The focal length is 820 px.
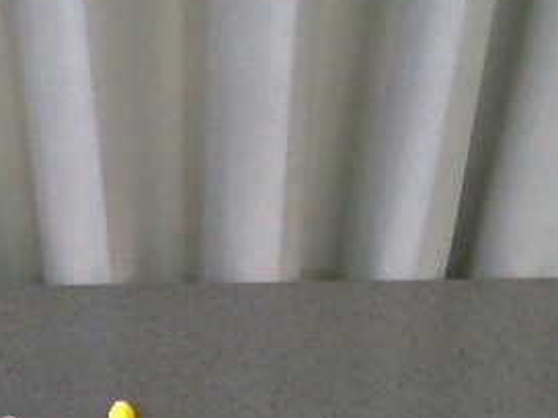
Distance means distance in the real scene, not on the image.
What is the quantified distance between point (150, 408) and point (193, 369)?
4.9cm

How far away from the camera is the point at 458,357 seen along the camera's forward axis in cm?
59.5

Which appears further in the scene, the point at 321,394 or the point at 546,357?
the point at 546,357

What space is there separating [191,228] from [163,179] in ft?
0.186

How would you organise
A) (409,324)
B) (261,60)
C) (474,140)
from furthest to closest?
1. (474,140)
2. (409,324)
3. (261,60)

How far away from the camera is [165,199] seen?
68.2 centimetres

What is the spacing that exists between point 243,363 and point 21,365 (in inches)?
6.13

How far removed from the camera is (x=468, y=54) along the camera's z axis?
584 millimetres

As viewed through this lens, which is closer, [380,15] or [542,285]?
[380,15]

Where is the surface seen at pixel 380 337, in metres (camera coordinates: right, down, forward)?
(0.072, 0.094, 0.611)

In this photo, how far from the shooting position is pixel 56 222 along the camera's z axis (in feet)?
2.112

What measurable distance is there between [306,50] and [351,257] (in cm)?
21.2

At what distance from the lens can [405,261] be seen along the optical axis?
680mm

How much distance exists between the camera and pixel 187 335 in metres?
0.598

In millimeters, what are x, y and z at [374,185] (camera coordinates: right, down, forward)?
(74, -18, 673)

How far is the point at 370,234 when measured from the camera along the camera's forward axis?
690 millimetres

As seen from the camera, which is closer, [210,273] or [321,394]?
[321,394]

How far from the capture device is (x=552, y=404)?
0.558 metres

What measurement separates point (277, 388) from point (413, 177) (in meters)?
0.197

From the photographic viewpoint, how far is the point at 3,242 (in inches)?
27.11

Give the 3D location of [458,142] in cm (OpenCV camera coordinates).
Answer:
(12.9, -4.8, 62.5)

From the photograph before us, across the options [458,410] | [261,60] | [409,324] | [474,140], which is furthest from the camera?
[474,140]

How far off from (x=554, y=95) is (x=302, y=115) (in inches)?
6.97
